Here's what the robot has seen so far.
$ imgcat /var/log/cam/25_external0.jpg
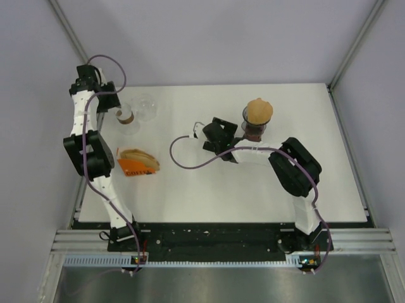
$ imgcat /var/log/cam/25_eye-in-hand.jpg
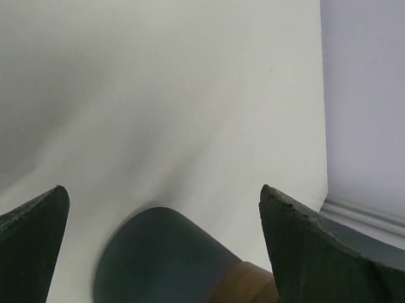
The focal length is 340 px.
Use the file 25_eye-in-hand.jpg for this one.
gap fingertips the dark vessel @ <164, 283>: 7.2 centimeters.
